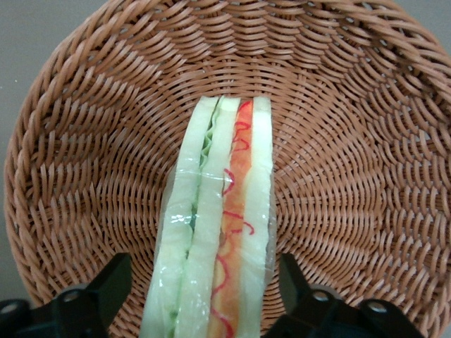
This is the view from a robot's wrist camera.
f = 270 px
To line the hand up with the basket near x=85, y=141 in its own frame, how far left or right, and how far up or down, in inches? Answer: You'd move 3.4 in left and 2.7 in up.
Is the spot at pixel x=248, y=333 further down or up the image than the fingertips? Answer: In the image, the spot at pixel x=248, y=333 appears further down.
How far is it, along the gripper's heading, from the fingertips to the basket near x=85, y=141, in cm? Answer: 3.7 cm or so.
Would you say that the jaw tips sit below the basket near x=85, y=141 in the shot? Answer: Yes.
